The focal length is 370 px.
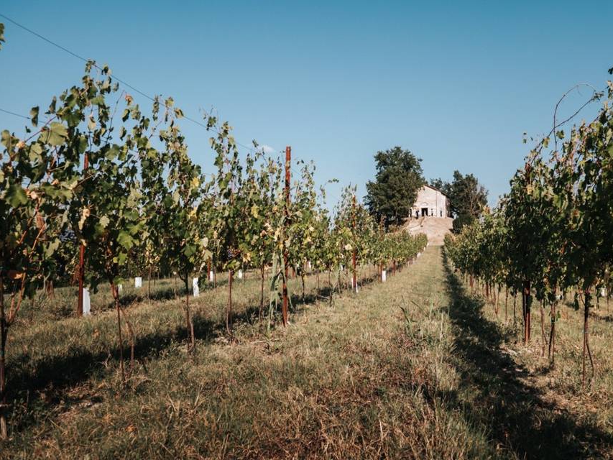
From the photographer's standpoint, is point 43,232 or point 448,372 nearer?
point 43,232

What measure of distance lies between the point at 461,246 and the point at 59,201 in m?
17.9

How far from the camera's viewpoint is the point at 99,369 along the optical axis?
5.21m

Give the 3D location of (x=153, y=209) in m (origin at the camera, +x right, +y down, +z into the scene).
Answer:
(-2.24, -0.30, 5.42)

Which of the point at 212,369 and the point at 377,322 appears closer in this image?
the point at 212,369

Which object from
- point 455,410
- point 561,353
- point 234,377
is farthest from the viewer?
point 561,353

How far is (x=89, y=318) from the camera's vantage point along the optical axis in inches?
332

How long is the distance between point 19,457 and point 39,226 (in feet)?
7.23

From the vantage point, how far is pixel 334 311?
1023 centimetres

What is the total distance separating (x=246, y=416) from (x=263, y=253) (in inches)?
178

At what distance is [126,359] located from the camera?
5860mm

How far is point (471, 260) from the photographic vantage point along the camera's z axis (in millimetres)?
14844

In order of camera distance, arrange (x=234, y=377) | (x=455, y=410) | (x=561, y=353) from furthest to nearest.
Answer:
(x=561, y=353)
(x=234, y=377)
(x=455, y=410)

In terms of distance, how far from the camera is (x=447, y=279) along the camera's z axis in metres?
22.5

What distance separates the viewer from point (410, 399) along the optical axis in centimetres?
407

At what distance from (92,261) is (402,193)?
6928cm

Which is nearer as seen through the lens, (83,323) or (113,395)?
(113,395)

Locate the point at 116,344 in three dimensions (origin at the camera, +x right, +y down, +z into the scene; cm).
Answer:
(-329, 199, 639)

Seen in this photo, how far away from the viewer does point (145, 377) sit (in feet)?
15.5

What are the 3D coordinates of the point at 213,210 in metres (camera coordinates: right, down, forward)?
(-1.63, -0.33, 6.49)

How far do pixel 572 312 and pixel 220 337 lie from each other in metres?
11.3

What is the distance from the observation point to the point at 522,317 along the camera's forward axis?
10303mm

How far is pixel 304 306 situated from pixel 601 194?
8.15m
